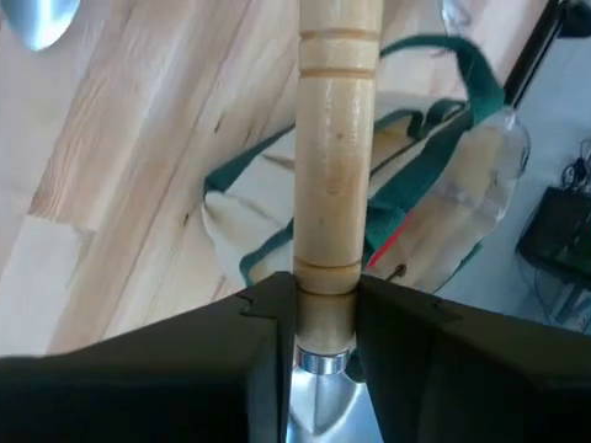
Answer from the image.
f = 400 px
(1) How far does the camera sit from the point at (505, 266)?
[1] 52.1 in
[2] 108.1 in
Solution: 2
(2) The bag at (385, 185) is how far from the camera?
[1] 15.0 in
[2] 8.5 in
Solution: 2
(3) Work out how far the point at (538, 79) is from the camera's viewpoint.
[1] 21.2 in
[2] 166.8 in
[3] 83.9 in
[4] 42.2 in
Solution: 3
(4) Could you estimate how far the point at (438, 62) is from the camera?
[1] 10.9 in
[2] 7.5 in
[3] 15.8 in
[4] 23.0 in
Solution: 3
(5) Distance of the point at (511, 70) from the lens?
[1] 18.6 in
[2] 41.7 in
[3] 62.5 in
[4] 27.9 in
Solution: 1
(6) How far is the point at (176, 219) from me, looking through this camera?
[1] 12.0 in
[2] 6.4 in
Solution: 1
(7) Check which of the point at (576, 267) and the point at (344, 234) is farther from the camera.
[1] the point at (344, 234)
[2] the point at (576, 267)
Solution: 2
